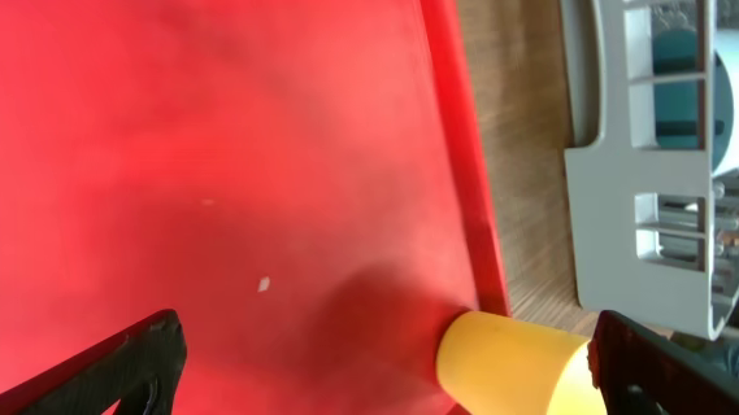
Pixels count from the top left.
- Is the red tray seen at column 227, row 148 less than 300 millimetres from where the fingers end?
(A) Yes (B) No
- A
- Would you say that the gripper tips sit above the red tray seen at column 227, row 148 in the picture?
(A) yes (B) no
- B
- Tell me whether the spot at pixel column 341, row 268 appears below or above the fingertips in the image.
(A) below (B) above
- B
